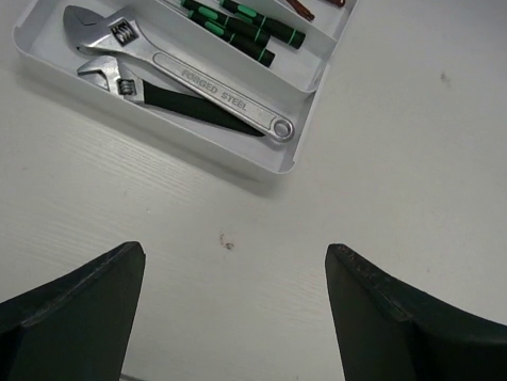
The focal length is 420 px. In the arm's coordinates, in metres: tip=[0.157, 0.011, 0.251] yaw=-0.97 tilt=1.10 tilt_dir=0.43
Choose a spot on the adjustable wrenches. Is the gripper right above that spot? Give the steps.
Adjustable wrenches: pixel (178, 76)
Going straight down, the gripper lands at: (162, 268)
Error right in the picture ~ 0.007 m
Error up in the picture ~ 0.185 m
Picture right, in the arm's axes = (cos(yaw), sin(yaw)) = (cos(-0.97), sin(-0.97)) = (0.565, -0.825)
Picture up, in the arm's axes = (-sin(yaw), cos(yaw)) = (0.825, 0.565)
Move = error right * picture right + error up * picture up = 0.007 * (0.565, -0.825) + 0.185 * (0.825, 0.565) = (0.157, 0.099) m
Target = tip + move = (0.157, 0.011) + (0.157, 0.099) = (0.314, 0.110) m
Distance to move = sqrt(0.157**2 + 0.099**2) = 0.186 m
Lined up (within 0.02 m)? 0.186 >= 0.02, so no
